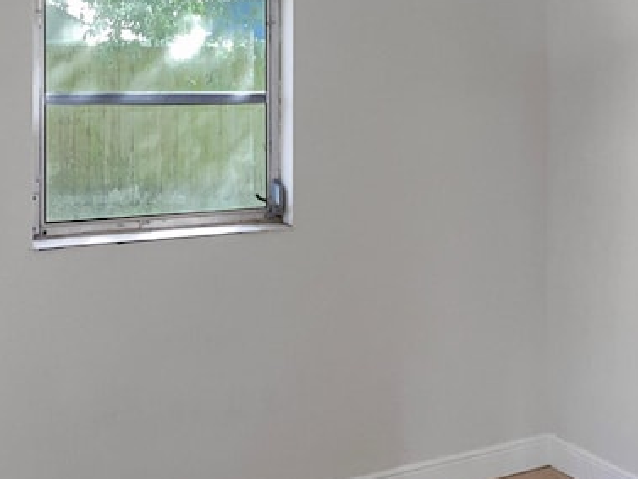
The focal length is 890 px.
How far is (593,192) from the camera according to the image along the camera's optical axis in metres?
3.65

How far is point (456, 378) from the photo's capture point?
3.71m

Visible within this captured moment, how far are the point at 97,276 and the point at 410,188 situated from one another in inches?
49.7

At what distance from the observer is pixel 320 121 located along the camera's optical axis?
130 inches

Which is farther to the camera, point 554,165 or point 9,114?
point 554,165

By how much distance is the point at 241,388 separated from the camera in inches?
128

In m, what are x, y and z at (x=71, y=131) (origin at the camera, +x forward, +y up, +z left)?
(3.01, 0.37, 0.83)

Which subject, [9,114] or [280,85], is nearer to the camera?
[9,114]

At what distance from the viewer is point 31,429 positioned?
9.63 feet

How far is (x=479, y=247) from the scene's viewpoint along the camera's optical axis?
3.71 m

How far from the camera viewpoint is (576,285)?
3.77 meters

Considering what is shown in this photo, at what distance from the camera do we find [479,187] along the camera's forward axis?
3681mm

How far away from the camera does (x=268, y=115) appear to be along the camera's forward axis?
3.33m

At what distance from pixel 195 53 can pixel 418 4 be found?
913 mm

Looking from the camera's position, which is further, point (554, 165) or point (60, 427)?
point (554, 165)

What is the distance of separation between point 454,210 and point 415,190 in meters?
0.21

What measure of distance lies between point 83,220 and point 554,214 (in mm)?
1990

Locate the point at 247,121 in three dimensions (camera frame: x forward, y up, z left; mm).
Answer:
(3315, 445, 266)

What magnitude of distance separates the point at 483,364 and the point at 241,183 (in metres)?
1.31

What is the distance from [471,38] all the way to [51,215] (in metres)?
1.78

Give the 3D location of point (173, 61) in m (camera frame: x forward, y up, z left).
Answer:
(3.15, 0.63, 0.52)
